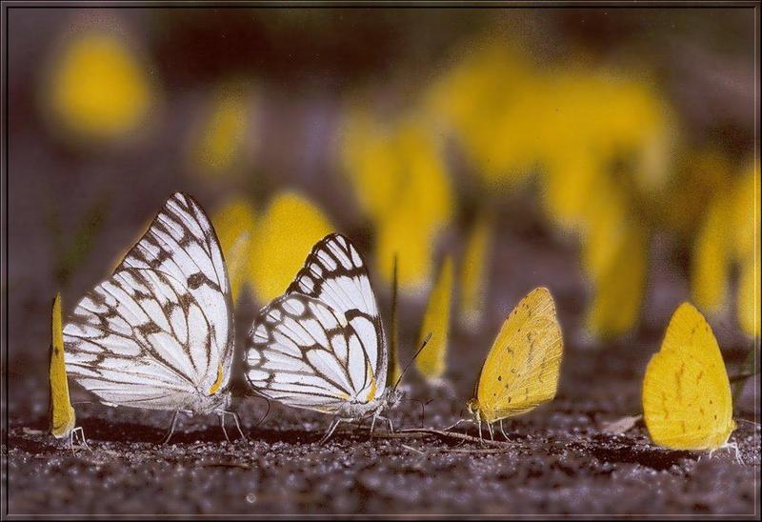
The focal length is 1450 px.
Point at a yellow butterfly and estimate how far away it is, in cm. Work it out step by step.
Position in the image: (61, 383)
Edge pixels: (55, 295), (72, 450)
Apparent size = √((72 − 55)² + (450 − 295)²) = 156 px
True size ≈ 2.1 cm
Depth = focal length × true size / apparent size = 1450 × 2.1 / 156 = 19.5 cm
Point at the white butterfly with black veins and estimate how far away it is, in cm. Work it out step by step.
Position in the image: (159, 322)
Edge pixels: (136, 406), (193, 200)
Apparent size = √((193 − 136)² + (406 − 200)²) = 214 px
True size ≈ 3.2 cm
Depth = focal length × true size / apparent size = 1450 × 3.2 / 214 = 21.7 cm
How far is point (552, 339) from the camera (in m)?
0.208
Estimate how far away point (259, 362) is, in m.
0.213
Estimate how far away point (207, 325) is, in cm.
21.6
